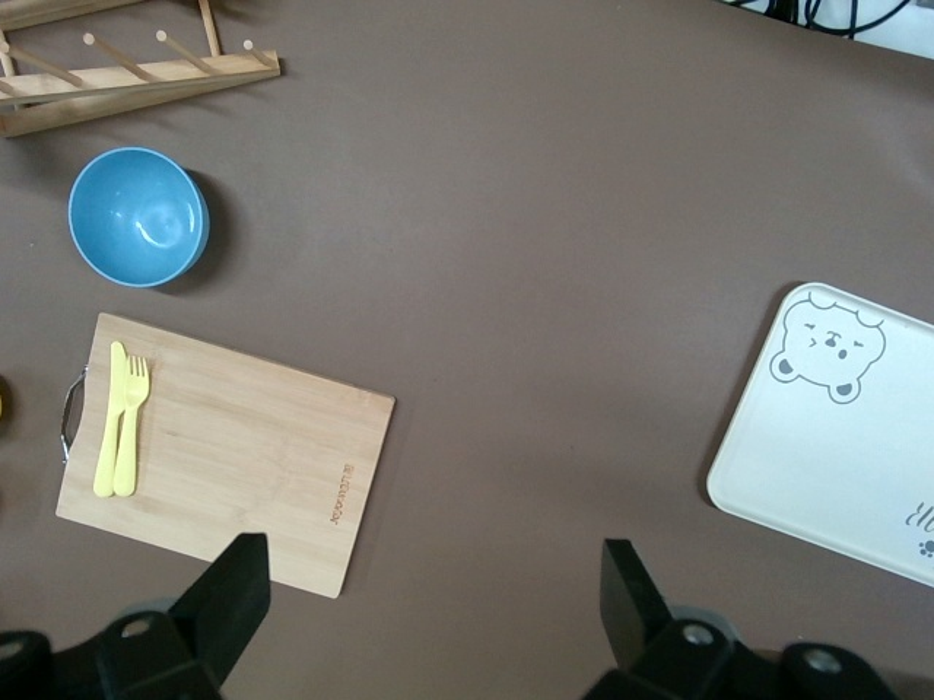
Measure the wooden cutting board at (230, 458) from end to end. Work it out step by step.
Actual span ≈ 32.4 cm
Opposite edges: (82, 415), (365, 498)
Apparent span = √((365 - 82)² + (498 - 415)²) = 295 px
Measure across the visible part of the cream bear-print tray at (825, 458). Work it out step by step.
Actual span ≈ 26.5 cm
Opposite edges: (816, 542), (899, 313)
Apparent span = √((899 - 816)² + (542 - 313)²) = 244 px
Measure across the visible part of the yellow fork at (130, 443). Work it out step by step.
Actual span ≈ 15.3 cm
Opposite edges: (124, 494), (141, 358)
Apparent span = √((141 - 124)² + (494 - 358)²) = 137 px
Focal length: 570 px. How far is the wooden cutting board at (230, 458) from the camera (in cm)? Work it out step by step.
Distance = focal length × actual span / apparent span = 570 × 32.4 / 295 = 62.6 cm
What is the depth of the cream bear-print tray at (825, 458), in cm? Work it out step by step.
Distance = focal length × actual span / apparent span = 570 × 26.5 / 244 = 61.9 cm
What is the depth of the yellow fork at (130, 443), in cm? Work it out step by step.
Distance = focal length × actual span / apparent span = 570 × 15.3 / 137 = 63.7 cm
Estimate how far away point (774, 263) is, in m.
0.600
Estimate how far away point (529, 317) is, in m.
0.609
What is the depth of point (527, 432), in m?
0.622
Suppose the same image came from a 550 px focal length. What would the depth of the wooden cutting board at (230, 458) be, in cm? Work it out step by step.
Distance = focal length × actual span / apparent span = 550 × 32.4 / 295 = 60.4 cm
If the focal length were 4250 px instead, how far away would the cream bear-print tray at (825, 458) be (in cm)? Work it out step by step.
Distance = focal length × actual span / apparent span = 4250 × 26.5 / 244 = 461.6 cm
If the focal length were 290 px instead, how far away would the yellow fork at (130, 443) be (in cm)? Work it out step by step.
Distance = focal length × actual span / apparent span = 290 × 15.3 / 137 = 32.4 cm
